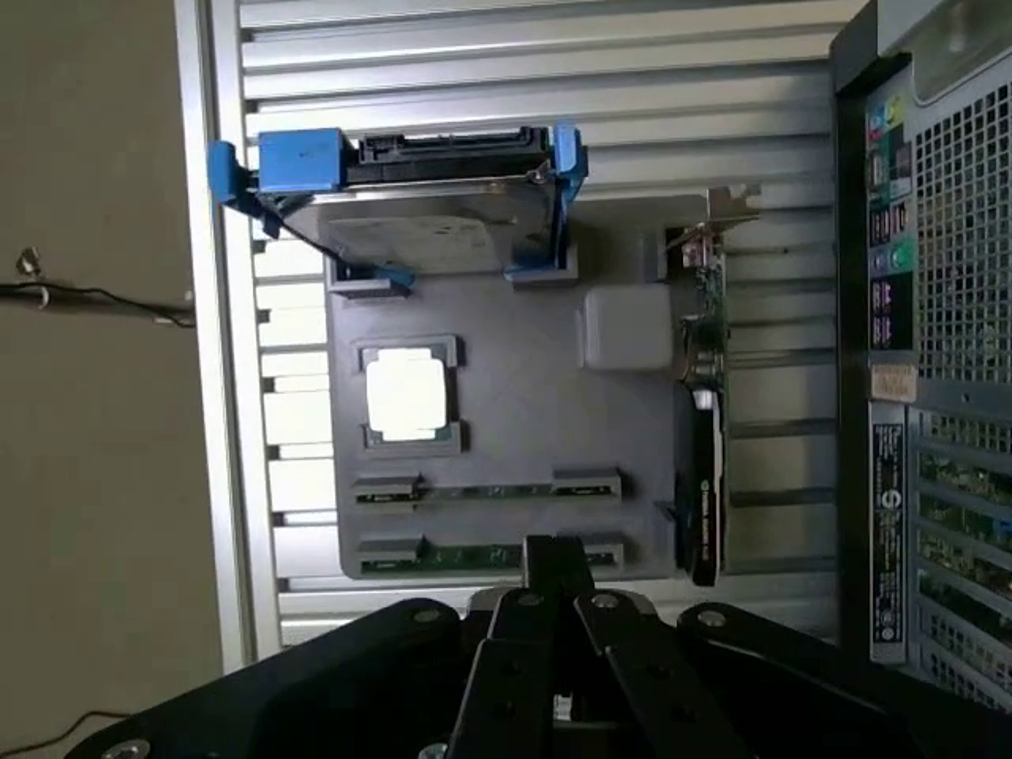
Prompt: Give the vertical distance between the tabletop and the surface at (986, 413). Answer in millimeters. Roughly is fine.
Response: Its height is 108 millimetres.

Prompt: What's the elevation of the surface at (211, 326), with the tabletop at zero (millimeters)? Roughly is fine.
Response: It's 0 millimetres up.

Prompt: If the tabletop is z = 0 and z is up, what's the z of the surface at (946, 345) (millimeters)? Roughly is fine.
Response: It's 82 millimetres up.

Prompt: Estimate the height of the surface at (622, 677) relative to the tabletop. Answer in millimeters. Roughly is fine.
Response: It's 275 millimetres up.

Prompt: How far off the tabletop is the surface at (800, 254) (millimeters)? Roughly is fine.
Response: Its height is 0 millimetres.

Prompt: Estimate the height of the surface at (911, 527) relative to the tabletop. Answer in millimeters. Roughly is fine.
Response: Its height is 25 millimetres.

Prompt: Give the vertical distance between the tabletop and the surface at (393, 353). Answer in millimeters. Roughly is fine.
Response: Its height is 20 millimetres.

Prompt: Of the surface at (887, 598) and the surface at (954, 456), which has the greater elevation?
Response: It's the surface at (954, 456).

